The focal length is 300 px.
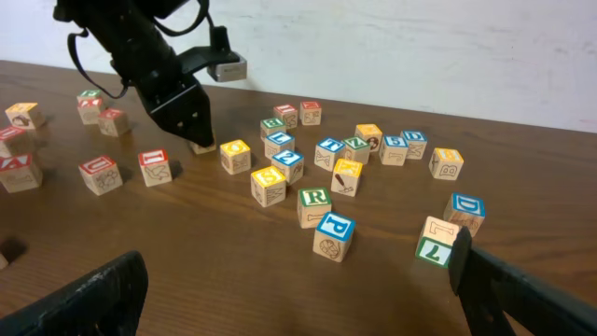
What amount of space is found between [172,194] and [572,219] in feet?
1.541

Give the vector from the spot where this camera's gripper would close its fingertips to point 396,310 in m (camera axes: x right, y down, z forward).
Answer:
(0.084, 0.084, 0.154)

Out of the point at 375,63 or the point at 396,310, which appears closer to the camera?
the point at 396,310

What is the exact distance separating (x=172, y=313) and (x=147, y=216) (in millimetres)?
122

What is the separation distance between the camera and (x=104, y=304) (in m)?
0.069

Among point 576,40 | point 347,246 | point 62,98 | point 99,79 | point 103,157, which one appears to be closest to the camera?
point 347,246

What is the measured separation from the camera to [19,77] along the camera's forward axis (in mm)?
628

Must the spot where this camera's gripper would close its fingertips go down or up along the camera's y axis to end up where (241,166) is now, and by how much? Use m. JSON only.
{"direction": "up", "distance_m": 0.035}

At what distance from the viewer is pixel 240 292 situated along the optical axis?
255 millimetres

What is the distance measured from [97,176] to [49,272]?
0.107 metres

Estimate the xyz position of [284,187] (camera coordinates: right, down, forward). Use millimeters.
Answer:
(-12, 23, 339)

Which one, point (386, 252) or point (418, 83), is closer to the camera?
point (386, 252)

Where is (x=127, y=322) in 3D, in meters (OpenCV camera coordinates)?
(-0.046, 0.042, 0.081)

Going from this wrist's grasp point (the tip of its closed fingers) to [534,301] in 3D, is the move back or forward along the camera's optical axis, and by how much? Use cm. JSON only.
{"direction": "back", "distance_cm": 3.1}

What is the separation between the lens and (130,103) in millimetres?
548

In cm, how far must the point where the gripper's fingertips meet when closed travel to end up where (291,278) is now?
18.5

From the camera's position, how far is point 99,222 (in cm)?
31.0

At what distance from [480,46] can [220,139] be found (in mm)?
455

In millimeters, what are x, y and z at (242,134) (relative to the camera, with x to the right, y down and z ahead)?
(-83, -50, 475)

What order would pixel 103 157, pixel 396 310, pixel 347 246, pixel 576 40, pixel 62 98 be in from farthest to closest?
pixel 62 98, pixel 576 40, pixel 103 157, pixel 347 246, pixel 396 310

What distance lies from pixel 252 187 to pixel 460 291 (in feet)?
0.909

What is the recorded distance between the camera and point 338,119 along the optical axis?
1.759 feet

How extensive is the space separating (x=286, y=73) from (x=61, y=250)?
45.6cm

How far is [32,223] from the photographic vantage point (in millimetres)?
304

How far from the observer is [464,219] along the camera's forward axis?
30.9 cm

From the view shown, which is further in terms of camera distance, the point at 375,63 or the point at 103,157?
the point at 375,63

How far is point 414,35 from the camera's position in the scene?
514 mm
